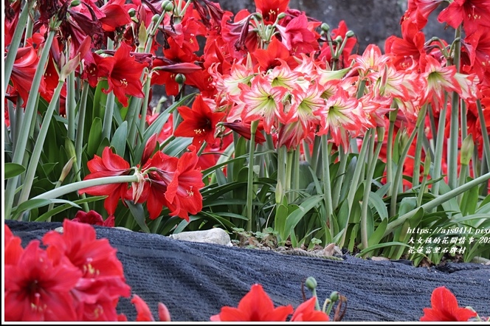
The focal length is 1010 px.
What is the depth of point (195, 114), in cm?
294.9
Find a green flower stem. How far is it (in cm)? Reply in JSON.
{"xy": [26, 119], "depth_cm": 235.2}
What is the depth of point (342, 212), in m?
2.88
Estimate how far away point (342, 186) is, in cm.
303.3
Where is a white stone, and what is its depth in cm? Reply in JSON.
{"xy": [205, 237], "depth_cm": 260.1}
